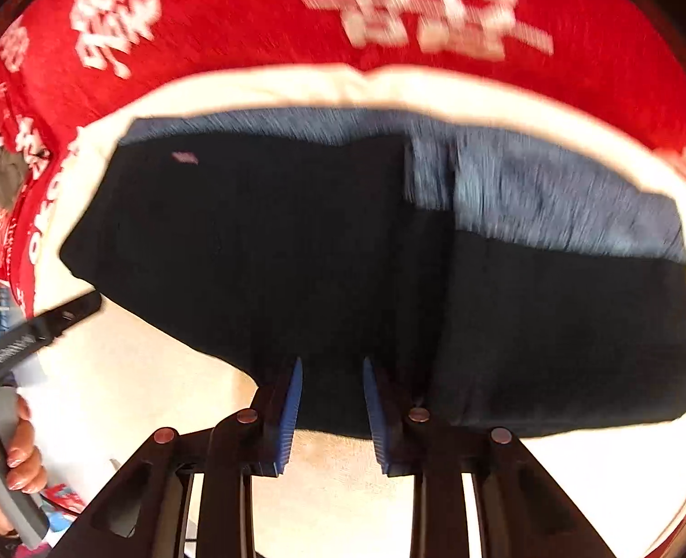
Please tell me the depth of the surface at (215, 105) as seen from the camera. (in mm) Leave out the unit. Answer: 190
How much distance separates the camera from the surface at (110, 380) in mm? Leave out the unit. Answer: 158
What's the camera's distance to the surface at (325, 449) in mm? Leave out the unit. Answer: 127
the depth at the surface at (366, 320) in mm? Leave out the unit. Answer: 110
Tell me the distance between the camera and the surface at (214, 402). (in mm) Leave out the unit. Answer: 144
Given the surface at (197, 365) and the surface at (382, 261), return the one closer to the camera. Answer: surface at (382, 261)
